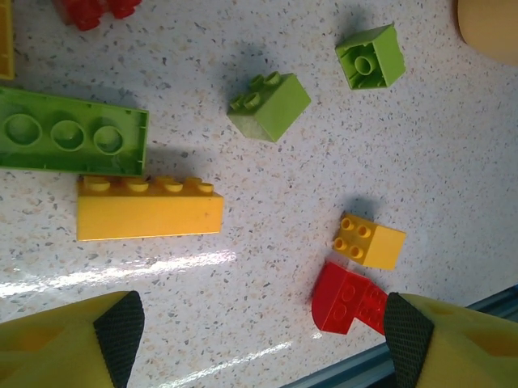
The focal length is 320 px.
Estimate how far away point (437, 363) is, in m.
0.07
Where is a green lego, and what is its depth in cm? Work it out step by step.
Position in the image: (49, 132)
Edges: (68, 172), (74, 99)
Apparent size = sqrt((74 - 68)**2 + (172 - 99)**2) = 73 px
Physical size ~ 3.1 cm
Depth = focal length * physical size / apparent size = 320 * 3.1 / 73 = 13.6 cm
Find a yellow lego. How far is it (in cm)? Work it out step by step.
Position in the image: (117, 208)
Edges: (78, 208), (222, 208)
Apparent size = 222 - 78 = 144 px
Physical size ~ 6.2 cm
Depth = focal length * physical size / apparent size = 320 * 6.2 / 144 = 13.8 cm
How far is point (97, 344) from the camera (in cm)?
7.0
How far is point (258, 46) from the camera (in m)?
0.18
